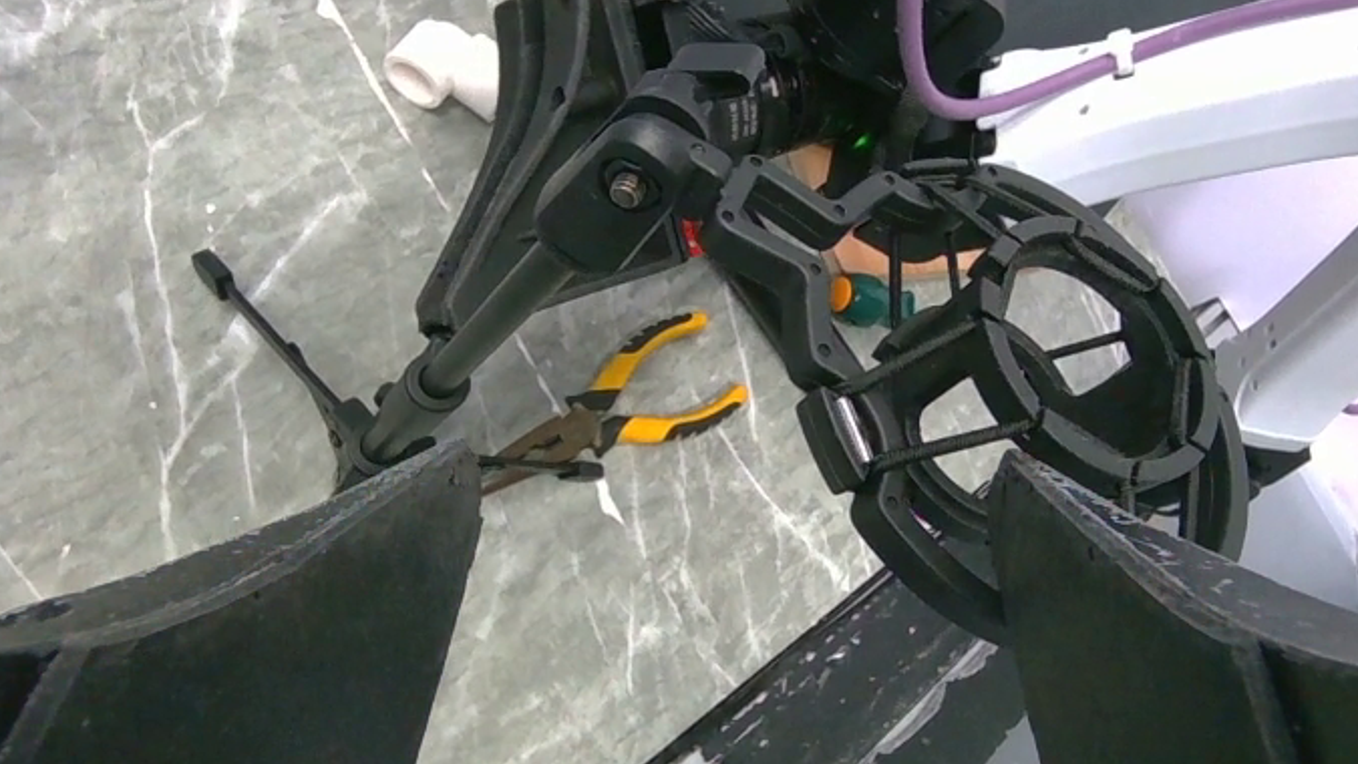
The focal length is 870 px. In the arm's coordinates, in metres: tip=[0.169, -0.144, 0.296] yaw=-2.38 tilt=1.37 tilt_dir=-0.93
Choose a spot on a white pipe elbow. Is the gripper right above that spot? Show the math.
White pipe elbow: at (441, 61)
Spot straight below the gripper: (411, 649)
Error right in the image: about -0.044 m (measured parallel to the ground, though from here the point appears right of the landing spot)
Error up in the image: about 0.285 m
Image right, in the arm's axes = (cos(yaw), sin(yaw)) = (cos(-2.38), sin(-2.38)) = (-0.724, -0.690)
Image up, in the arm's axes = (-sin(yaw), cos(yaw)) = (0.690, -0.724)
Move = error right * image right + error up * image up = -0.044 * (-0.724, -0.690) + 0.285 * (0.690, -0.724) = (0.229, -0.176) m
Goal = tip + move = (0.169, -0.144) + (0.229, -0.176) = (0.398, -0.320) m
Length of the move = sqrt(0.229^2 + (-0.176)^2) = 0.289 m
Lined up (within 0.02 m)? 0.289 >= 0.02, so no
